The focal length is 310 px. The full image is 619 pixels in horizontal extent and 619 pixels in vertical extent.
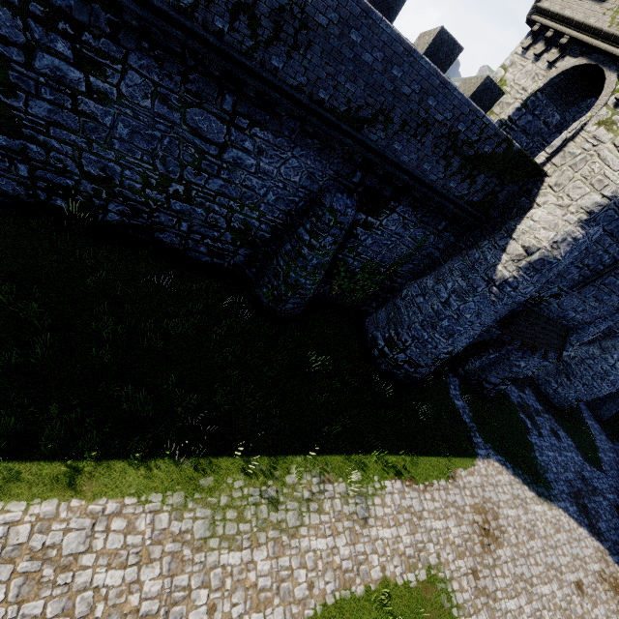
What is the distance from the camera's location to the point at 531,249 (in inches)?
453

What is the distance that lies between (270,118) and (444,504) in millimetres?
15957

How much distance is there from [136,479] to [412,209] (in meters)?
13.4

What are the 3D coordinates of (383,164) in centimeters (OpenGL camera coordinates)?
(261, 510, -1091)

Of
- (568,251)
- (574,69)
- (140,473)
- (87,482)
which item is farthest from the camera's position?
(574,69)

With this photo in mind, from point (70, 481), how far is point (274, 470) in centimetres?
542

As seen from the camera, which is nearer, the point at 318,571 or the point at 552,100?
the point at 318,571

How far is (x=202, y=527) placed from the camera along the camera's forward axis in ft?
26.9

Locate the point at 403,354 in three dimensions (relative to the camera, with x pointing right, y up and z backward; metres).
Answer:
(4.74, -2.26, -15.57)

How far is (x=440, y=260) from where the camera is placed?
50.4ft

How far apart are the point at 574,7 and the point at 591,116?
5016 mm

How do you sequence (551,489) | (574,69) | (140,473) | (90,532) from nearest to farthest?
1. (90,532)
2. (140,473)
3. (574,69)
4. (551,489)

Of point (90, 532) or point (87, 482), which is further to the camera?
point (87, 482)

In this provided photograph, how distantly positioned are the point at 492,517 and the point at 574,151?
610 inches

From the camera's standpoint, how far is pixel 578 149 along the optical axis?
1127 centimetres

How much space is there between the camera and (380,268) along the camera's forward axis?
15836 mm

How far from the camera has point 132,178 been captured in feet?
34.9

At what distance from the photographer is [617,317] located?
16562 mm

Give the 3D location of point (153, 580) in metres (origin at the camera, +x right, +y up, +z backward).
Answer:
(-3.60, -6.26, -7.14)

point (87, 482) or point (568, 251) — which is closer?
point (87, 482)

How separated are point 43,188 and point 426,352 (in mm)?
16598

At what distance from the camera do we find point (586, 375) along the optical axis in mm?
24438

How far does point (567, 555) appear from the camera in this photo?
49.9ft
